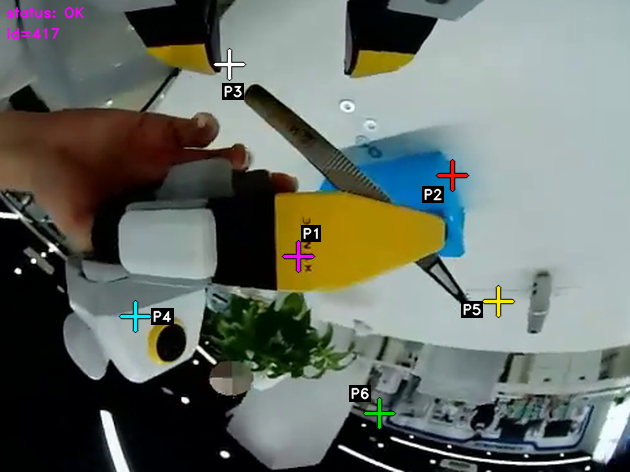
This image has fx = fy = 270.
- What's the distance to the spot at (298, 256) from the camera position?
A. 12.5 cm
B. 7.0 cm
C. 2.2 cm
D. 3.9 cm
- B.
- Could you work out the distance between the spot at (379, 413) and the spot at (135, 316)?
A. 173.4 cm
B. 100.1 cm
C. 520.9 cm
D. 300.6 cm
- C.
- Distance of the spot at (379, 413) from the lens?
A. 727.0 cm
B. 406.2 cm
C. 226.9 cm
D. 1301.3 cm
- B.
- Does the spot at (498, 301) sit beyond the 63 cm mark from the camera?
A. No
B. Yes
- A.
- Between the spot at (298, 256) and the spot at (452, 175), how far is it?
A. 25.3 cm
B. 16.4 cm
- A.
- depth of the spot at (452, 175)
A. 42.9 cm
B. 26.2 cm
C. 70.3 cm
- B.
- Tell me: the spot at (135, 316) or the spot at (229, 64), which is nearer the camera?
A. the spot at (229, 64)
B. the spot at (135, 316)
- B.
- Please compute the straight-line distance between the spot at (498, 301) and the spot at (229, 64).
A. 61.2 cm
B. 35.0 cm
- A.
